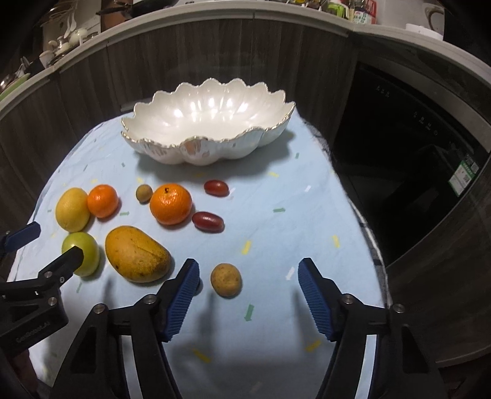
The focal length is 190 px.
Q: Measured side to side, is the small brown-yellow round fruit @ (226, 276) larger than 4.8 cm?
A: no
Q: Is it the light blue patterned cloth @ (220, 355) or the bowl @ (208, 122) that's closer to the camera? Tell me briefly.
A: Pretty sure it's the light blue patterned cloth.
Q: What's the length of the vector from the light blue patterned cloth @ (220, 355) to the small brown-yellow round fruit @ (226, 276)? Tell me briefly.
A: Estimated: 6.9 cm.
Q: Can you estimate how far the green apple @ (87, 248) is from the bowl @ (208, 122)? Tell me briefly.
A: That's roughly 30.2 cm.
